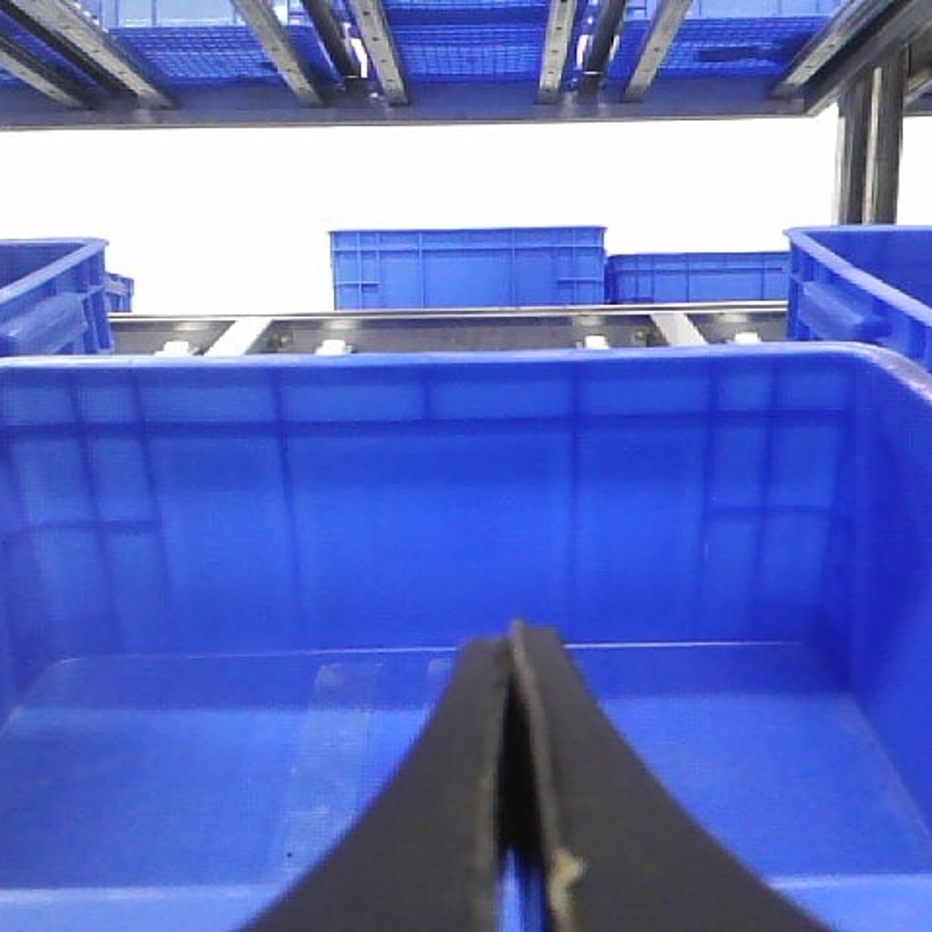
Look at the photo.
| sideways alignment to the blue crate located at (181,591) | left: 6 inches |
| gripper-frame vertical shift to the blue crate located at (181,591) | down: 7 inches |
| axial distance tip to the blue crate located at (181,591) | 13 inches |
